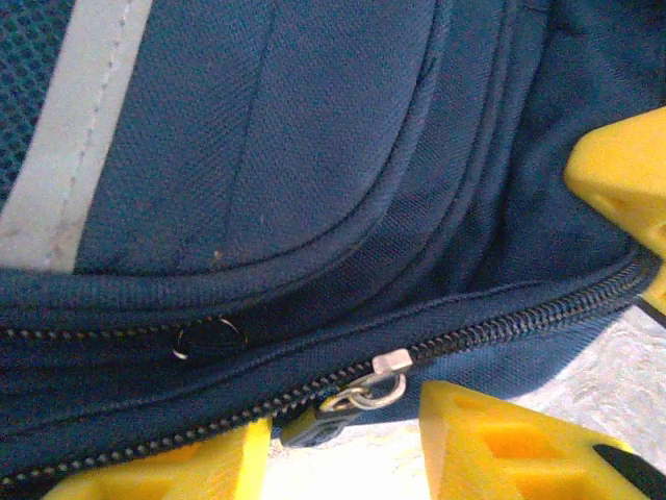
For the long zipper @ (611,294) to end up at the bag @ (262,197), does it shift right or left?
left
Which direction on screen, down or up, brings the bag @ (262,197) to the long zipper @ (611,294)?
down
